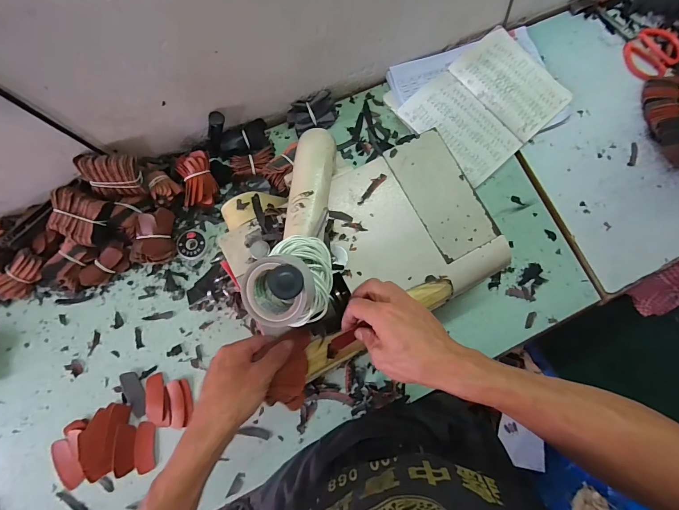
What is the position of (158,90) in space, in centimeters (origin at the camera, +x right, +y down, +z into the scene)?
(-23.8, -21.8, 44.0)

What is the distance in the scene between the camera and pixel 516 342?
56.9 centimetres

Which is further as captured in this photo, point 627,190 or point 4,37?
point 627,190

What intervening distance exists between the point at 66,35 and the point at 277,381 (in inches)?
16.33

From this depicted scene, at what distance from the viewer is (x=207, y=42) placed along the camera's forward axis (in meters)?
0.401

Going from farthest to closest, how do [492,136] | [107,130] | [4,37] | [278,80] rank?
1. [492,136]
2. [278,80]
3. [107,130]
4. [4,37]

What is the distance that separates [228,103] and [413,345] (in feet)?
1.480

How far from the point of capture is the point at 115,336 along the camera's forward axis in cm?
55.3

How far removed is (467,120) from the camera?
599 millimetres

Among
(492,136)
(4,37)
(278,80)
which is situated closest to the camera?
(4,37)

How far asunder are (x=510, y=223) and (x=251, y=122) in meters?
0.498

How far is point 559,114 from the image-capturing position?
0.607m

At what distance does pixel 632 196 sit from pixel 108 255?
2.993 feet

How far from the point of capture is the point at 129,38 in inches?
13.94

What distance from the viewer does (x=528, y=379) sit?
300 mm

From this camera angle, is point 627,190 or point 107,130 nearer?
point 107,130

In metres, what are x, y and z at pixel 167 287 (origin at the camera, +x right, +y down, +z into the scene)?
(-0.283, 0.052, 0.569)

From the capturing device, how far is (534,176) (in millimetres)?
606

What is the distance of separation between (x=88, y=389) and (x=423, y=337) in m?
0.526

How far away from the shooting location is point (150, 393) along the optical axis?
53.7cm

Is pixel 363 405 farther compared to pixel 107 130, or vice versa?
pixel 363 405

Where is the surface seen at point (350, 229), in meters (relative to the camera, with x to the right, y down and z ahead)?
(0.016, -0.035, 0.451)

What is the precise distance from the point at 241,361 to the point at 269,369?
0.032m
